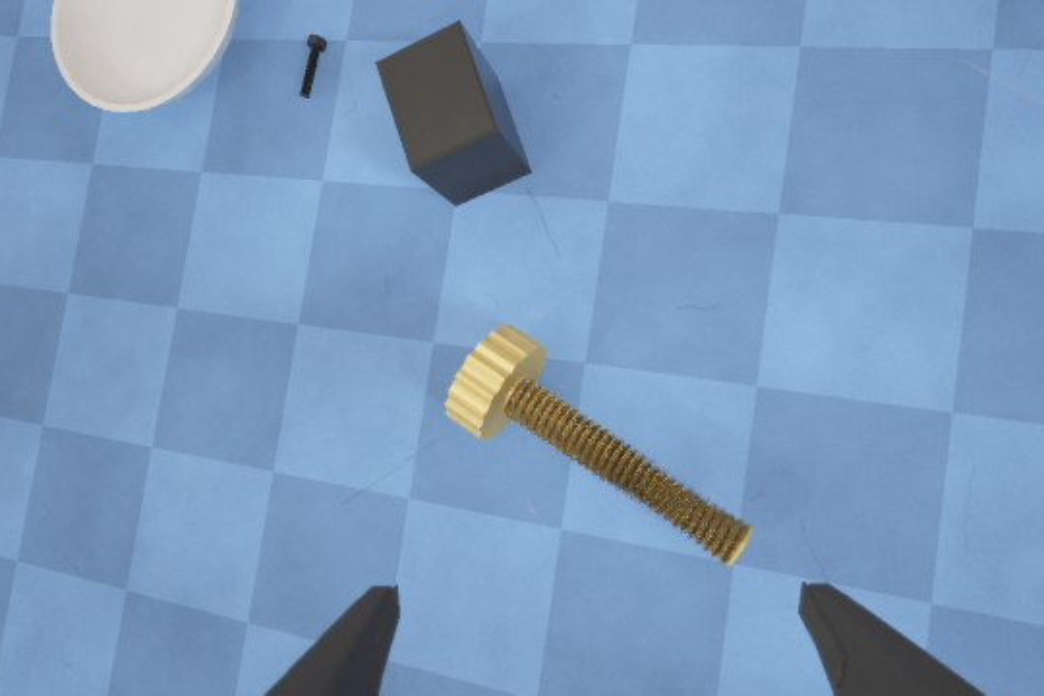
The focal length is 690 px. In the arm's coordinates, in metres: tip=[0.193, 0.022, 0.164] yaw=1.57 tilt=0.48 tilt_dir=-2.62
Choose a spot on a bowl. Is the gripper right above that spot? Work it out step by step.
Bowl: pixel (140, 47)
Spot straight below the gripper: (655, 515)
Gap right in the picture ≈ -0.224 m
Gap up in the picture ≈ 0.199 m
Picture right, in the arm's axes = (cos(yaw), sin(yaw)) = (cos(1.57), sin(1.57)) = (0.001, 1.000)
Picture up, in the arm's axes = (-sin(yaw), cos(yaw)) = (-1.000, 0.001)
Move = gap right × picture right + gap up × picture up = -0.224 × (0.001, 1.000) + 0.199 × (-1.000, 0.001) = (-0.199, -0.224) m
New position = tip + move = (0.193, 0.022) + (-0.199, -0.224) = (-0.006, -0.202) m
Length of the move = √((-0.199)² + (-0.224)²) = 0.300 m
Lined up (within 0.02 m)? 0.300 ≥ 0.02, so no
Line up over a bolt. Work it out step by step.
Bolt: pixel (513, 393)
Spot straight below the gripper: (655, 515)
Gap right in the picture ≈ -0.043 m
Gap up in the picture ≈ 0.042 m
Picture right, in the arm's axes = (cos(yaw), sin(yaw)) = (cos(1.57), sin(1.57)) = (0.001, 1.000)
Picture up, in the arm's axes = (-sin(yaw), cos(yaw)) = (-1.000, 0.001)
Move = gap right × picture right + gap up × picture up = -0.043 × (0.001, 1.000) + 0.042 × (-1.000, 0.001) = (-0.042, -0.043) m
New position = tip + move = (0.193, 0.022) + (-0.042, -0.043) = (0.151, -0.021) m
Length of the move = √((-0.042)² + (-0.043)²) = 0.060 m
Lined up already (within 0.02 m)? 0.060 ≥ 0.02, so no
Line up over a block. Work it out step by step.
Block: pixel (453, 115)
Spot straight below the gripper: (655, 515)
Gap right in the picture ≈ -0.059 m
Gap up in the picture ≈ 0.132 m
Picture right, in the arm's axes = (cos(yaw), sin(yaw)) = (cos(1.57), sin(1.57)) = (0.001, 1.000)
Picture up, in the arm's axes = (-sin(yaw), cos(yaw)) = (-1.000, 0.001)
Move = gap right × picture right + gap up × picture up = -0.059 × (0.001, 1.000) + 0.132 × (-1.000, 0.001) = (-0.132, -0.059) m
New position = tip + move = (0.193, 0.022) + (-0.132, -0.059) = (0.061, -0.037) m
Length of the move = √((-0.132)² + (-0.059)²) = 0.145 m
Lined up already (within 0.02 m)? 0.145 ≥ 0.02, so no
